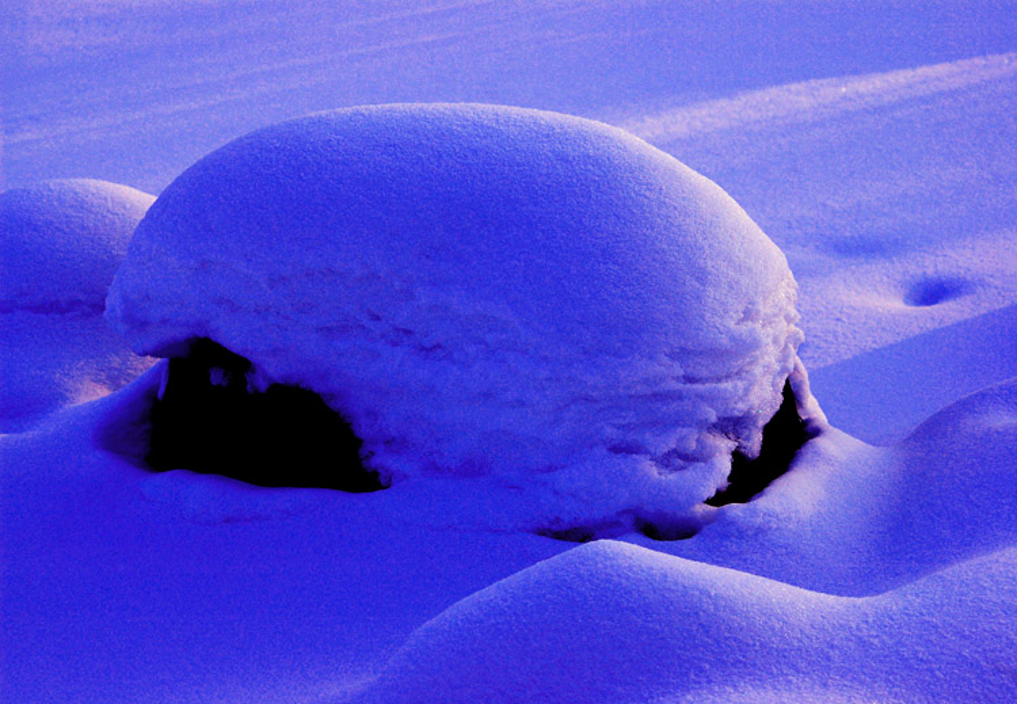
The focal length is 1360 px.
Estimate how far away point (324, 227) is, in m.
2.382
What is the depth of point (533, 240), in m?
2.334
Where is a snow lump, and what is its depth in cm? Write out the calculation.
Location: (482, 305)
Edges: (145, 219), (802, 387)
Apparent size = √((802 − 145)² + (387 − 219)²) = 678 px
Real size ≈ 118.0 cm
Distance from the camera = focal length × real size ÷ apparent size = 1360 × 118.0 ÷ 678 = 236.7 cm
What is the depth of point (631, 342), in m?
2.286
